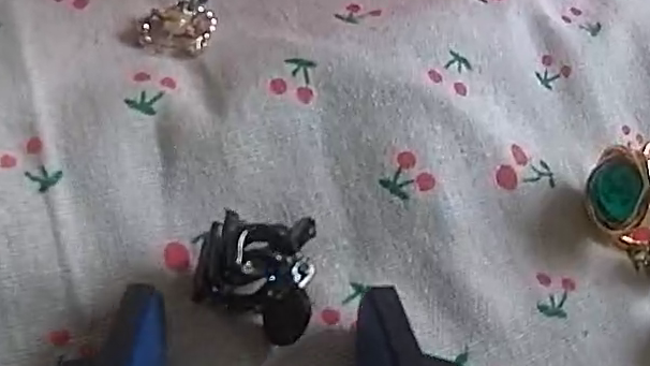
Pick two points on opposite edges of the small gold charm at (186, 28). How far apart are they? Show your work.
Actual size ≈ 1.9 cm
Edges: (136, 28), (216, 28)
Apparent size = 216 - 136 = 80 px
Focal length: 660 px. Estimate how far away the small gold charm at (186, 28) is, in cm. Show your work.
Depth = focal length · actual size / apparent size = 660 · 1.9 / 80 = 15.7 cm
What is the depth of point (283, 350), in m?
0.119
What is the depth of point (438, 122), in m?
0.152
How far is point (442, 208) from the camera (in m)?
0.141
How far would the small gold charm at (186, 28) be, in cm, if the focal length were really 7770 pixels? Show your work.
Depth = focal length · actual size / apparent size = 7770 · 1.9 / 80 = 184.5 cm
